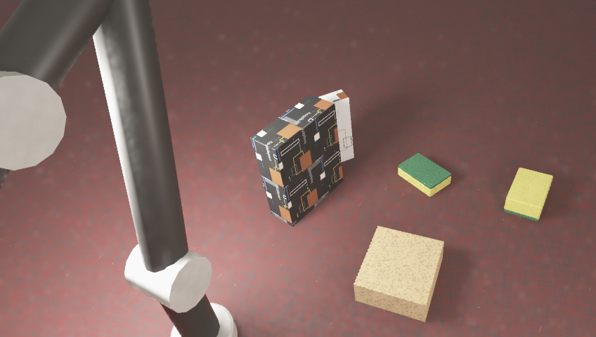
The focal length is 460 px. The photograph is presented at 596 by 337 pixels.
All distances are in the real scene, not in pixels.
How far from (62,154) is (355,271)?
0.876 metres

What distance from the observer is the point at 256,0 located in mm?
1853

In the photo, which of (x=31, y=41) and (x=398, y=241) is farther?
(x=398, y=241)

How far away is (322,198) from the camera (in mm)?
960

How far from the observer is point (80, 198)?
1.083m

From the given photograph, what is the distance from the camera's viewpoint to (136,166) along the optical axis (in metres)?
0.518

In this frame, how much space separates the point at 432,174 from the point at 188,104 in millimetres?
743

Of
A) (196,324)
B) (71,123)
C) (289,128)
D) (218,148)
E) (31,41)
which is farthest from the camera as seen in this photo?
(71,123)

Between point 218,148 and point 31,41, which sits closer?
point 31,41

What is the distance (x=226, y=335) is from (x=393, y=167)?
505 mm

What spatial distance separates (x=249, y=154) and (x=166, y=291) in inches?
22.36

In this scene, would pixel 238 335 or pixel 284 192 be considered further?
pixel 284 192

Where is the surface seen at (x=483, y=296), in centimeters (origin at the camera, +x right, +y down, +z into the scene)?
(30.4, 21.0, 74.7)

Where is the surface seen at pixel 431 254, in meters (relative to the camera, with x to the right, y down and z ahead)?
(0.223, 0.144, 0.764)

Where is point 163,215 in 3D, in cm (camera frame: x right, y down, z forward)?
(-16.4, 5.8, 55.6)

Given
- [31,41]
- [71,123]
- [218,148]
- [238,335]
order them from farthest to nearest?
[71,123], [218,148], [238,335], [31,41]

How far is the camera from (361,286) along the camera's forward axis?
29.06 inches

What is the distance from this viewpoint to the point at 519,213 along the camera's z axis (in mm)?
853

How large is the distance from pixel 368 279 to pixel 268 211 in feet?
0.958

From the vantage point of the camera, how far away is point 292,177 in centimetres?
85.3

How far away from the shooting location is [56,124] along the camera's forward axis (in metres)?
0.401

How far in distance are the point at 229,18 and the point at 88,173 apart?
88.4 cm

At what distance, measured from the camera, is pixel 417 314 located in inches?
28.50
